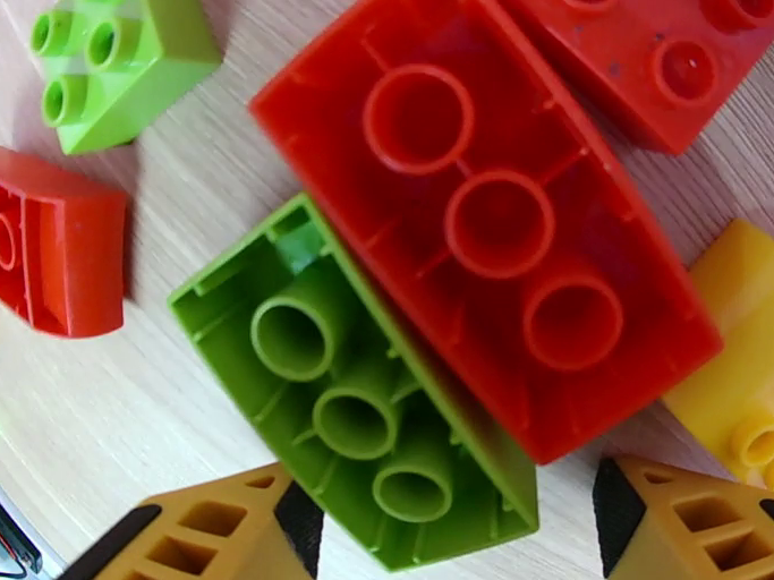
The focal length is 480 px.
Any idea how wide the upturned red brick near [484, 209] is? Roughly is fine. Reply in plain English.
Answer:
About 3 cm.
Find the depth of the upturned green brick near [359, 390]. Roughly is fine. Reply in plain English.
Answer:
The camera is 6 cm from the upturned green brick near [359, 390].
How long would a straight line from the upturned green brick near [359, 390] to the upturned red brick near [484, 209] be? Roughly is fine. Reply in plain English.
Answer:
I'd say 3 cm.
